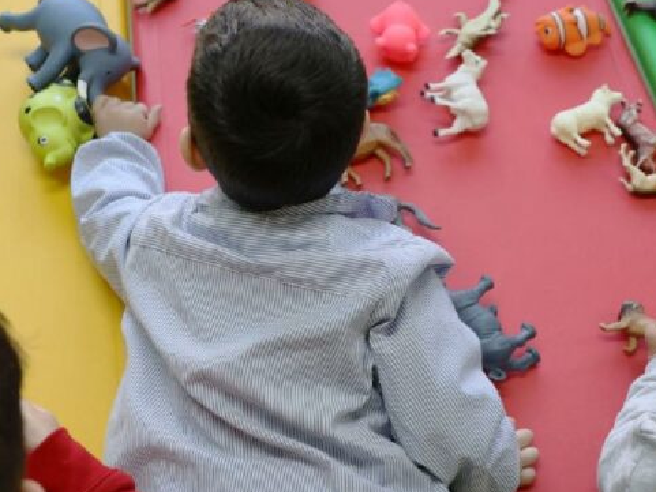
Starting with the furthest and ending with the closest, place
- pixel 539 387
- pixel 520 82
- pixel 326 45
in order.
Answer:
pixel 520 82, pixel 539 387, pixel 326 45

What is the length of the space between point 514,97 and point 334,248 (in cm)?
51

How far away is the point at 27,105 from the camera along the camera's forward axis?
4.11 ft

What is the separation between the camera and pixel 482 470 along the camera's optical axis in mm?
975

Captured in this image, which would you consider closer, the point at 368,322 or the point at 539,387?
the point at 368,322

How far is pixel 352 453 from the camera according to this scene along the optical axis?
36.3 inches

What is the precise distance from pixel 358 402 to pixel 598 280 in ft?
1.29

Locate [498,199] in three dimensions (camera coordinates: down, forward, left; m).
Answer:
(-0.06, 1.25, -0.20)

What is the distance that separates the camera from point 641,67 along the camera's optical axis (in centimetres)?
141

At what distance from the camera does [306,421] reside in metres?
0.91

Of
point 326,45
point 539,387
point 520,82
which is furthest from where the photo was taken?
point 520,82

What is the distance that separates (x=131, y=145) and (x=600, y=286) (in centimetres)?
56

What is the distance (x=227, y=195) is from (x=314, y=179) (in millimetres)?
91

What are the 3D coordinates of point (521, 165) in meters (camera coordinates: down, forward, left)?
(-0.10, 1.28, -0.24)

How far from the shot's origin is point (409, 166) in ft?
4.17

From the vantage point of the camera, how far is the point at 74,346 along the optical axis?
113cm

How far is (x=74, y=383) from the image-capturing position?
110 cm

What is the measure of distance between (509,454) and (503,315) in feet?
0.68

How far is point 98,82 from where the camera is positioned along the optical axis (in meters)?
1.28

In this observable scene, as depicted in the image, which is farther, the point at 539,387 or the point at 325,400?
the point at 539,387

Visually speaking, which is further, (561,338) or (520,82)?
(520,82)

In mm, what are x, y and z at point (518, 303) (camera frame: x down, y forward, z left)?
(65, 1174, -216)

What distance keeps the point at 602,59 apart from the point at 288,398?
0.74m
